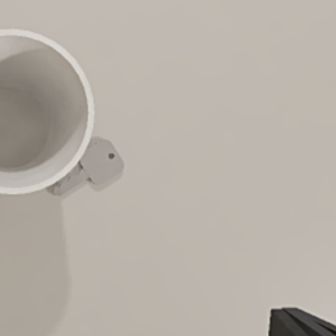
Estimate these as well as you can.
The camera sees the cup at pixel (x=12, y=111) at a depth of 31.6 centimeters.
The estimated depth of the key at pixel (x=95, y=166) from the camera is 33.4 centimeters.
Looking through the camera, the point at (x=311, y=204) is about 38.8 centimeters away.
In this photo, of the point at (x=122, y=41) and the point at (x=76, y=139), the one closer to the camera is the point at (x=76, y=139).
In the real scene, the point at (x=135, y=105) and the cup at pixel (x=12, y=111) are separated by 8.4 centimeters, point to point.
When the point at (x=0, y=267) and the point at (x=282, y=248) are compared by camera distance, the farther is the point at (x=282, y=248).
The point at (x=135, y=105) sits 34.8 centimeters from the camera.
